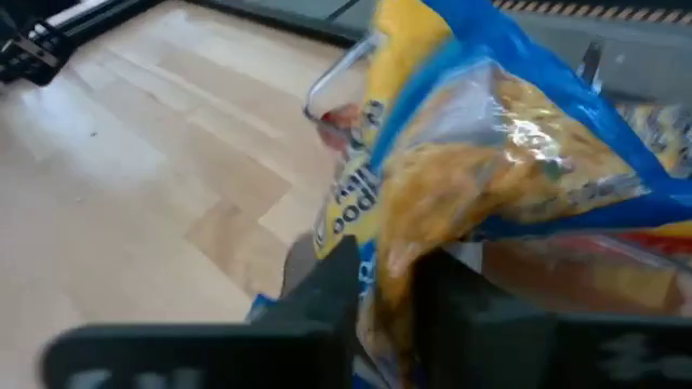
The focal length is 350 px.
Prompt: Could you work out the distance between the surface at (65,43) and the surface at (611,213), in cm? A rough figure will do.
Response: About 47 cm.

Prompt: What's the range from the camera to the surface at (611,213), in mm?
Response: About 94 mm.

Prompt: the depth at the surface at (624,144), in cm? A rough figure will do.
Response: About 10 cm.

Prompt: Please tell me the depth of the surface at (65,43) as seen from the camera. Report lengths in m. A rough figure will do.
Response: About 0.36 m.

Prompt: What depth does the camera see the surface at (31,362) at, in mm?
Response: About 254 mm.

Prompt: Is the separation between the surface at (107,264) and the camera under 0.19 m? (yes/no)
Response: No.

